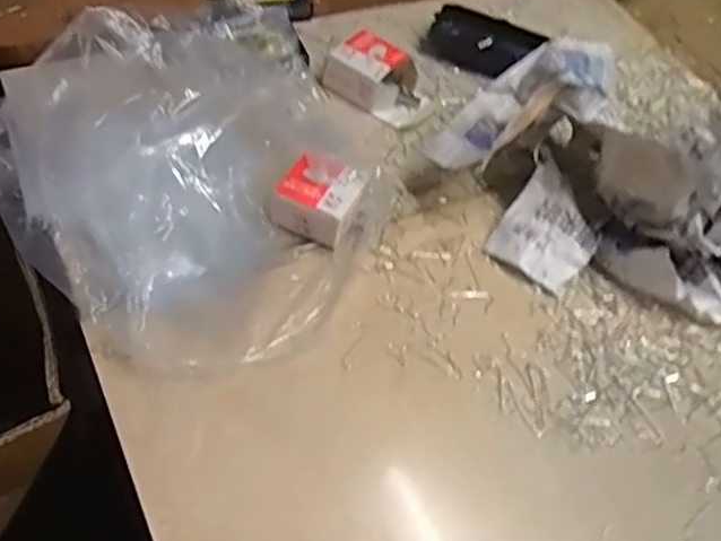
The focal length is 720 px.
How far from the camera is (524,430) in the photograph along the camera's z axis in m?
0.45

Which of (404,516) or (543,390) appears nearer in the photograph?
(404,516)

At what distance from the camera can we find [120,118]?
19.38 inches

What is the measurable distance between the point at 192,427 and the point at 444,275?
0.688 feet

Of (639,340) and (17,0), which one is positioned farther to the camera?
(17,0)

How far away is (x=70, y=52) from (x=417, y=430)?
37.2cm

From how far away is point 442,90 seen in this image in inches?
25.26

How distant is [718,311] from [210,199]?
352 millimetres

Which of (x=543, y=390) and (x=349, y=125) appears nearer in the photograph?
(x=543, y=390)

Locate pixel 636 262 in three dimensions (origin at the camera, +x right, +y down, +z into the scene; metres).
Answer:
(0.187, -0.004, 0.517)

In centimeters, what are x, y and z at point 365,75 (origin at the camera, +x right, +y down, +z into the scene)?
(0.2, -15.6, 59.5)

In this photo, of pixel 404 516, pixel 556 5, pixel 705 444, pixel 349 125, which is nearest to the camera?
pixel 404 516

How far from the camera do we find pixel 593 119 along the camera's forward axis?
0.52 meters

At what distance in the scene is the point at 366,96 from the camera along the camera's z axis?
0.60 metres

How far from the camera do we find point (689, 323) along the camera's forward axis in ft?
1.70

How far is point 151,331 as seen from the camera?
0.43 metres

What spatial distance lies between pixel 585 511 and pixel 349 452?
0.454 feet

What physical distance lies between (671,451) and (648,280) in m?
0.12

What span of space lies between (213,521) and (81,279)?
17.9cm

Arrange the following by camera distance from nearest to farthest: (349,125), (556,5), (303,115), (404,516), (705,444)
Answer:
(404,516)
(705,444)
(303,115)
(349,125)
(556,5)

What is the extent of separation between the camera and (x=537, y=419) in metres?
0.45

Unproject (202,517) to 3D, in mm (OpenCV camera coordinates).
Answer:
(-86, 136, 376)

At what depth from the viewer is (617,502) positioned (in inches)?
16.68
